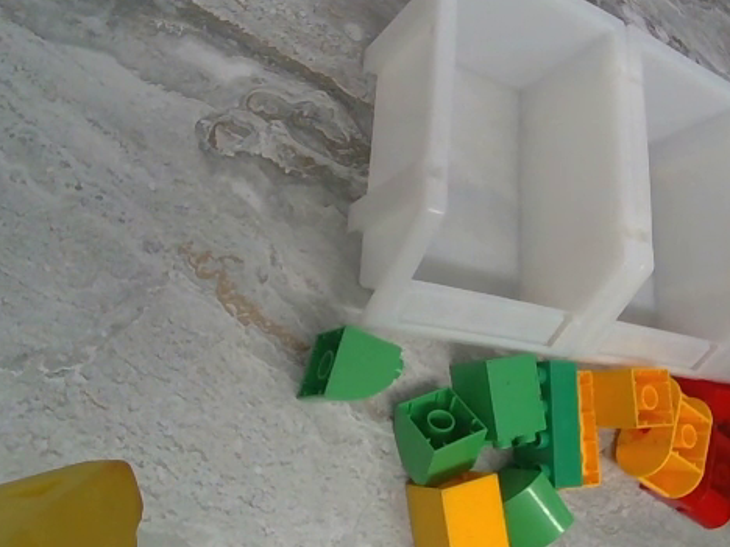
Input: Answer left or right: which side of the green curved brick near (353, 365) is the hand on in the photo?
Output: right
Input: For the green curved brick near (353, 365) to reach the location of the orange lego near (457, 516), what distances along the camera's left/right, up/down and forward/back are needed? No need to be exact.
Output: 4 centimetres to the right, 7 centimetres down, 1 centimetre forward
